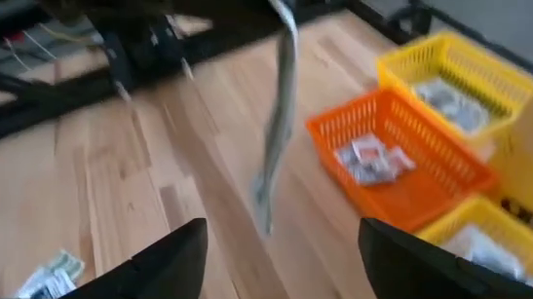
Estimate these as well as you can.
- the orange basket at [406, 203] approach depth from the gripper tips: 20.3 cm
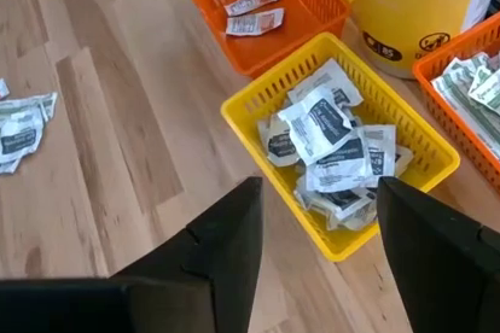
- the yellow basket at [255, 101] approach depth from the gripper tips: 22.1 cm
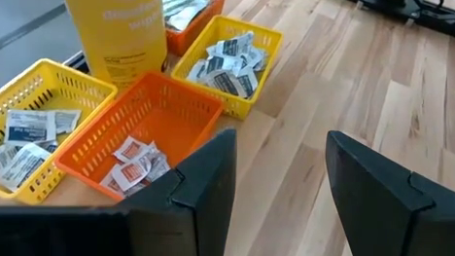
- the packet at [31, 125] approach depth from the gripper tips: 23.6 cm
